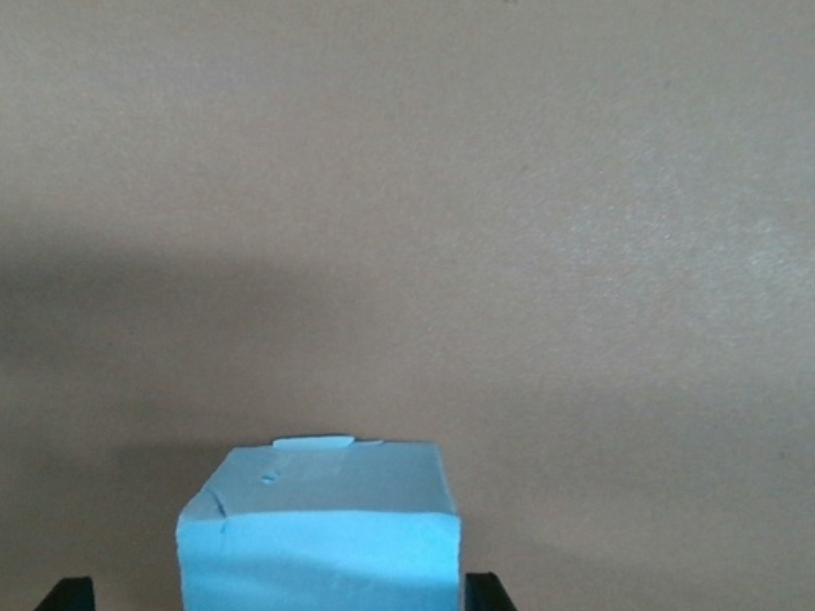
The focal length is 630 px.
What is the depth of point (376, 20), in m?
0.170
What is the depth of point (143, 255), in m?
0.184
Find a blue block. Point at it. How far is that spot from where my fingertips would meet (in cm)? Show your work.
Where the fingertips would meet: at (281, 592), depth ≈ 16.4 cm
Blue block: at (321, 540), depth ≈ 12.8 cm
Ahead = object depth - fingertip depth = 12.8 - 16.4 = -3.6 cm
Right of the fingertips ≈ 1.0 cm
Down from the fingertips ≈ -2.4 cm
Straight-line distance = √(ahead² + right² + down²) = √((-3.6)² + 1.0² + (-2.4)²) = 4.4 cm
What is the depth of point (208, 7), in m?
0.172
